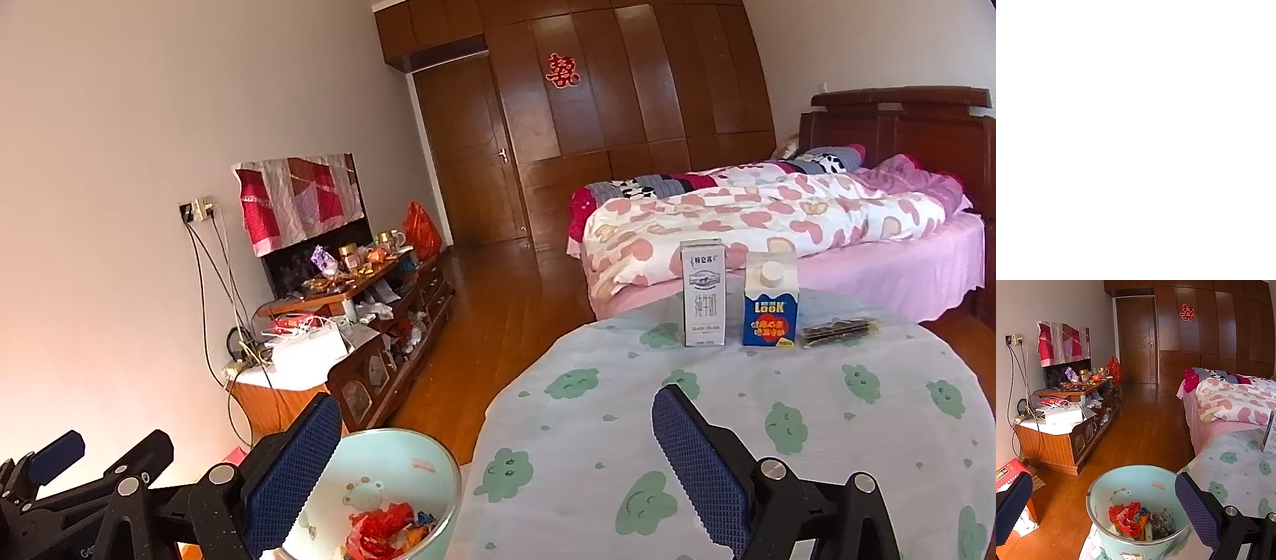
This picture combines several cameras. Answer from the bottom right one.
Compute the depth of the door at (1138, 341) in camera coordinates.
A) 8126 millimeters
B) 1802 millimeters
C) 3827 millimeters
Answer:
C
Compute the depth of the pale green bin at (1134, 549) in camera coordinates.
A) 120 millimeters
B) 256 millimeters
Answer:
B
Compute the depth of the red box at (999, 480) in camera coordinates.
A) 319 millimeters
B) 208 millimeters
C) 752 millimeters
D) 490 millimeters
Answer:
C
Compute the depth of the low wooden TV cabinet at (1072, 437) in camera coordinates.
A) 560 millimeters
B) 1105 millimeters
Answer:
B
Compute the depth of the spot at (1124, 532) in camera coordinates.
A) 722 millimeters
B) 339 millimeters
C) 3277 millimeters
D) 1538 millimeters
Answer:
B
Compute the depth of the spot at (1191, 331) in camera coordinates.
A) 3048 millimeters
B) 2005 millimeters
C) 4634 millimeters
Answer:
A
